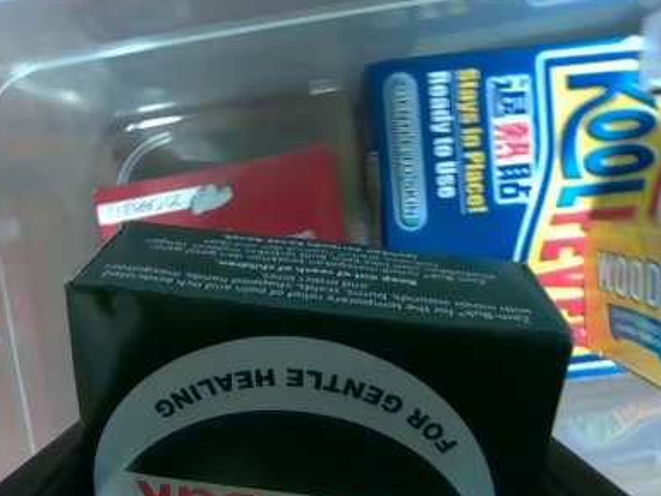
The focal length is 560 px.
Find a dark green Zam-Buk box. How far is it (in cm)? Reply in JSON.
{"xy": [321, 380], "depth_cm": 6.7}
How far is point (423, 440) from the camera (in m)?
0.069
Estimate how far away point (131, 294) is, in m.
0.066
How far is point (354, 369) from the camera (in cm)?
6.7
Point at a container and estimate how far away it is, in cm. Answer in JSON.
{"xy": [175, 81], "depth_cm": 18.3}
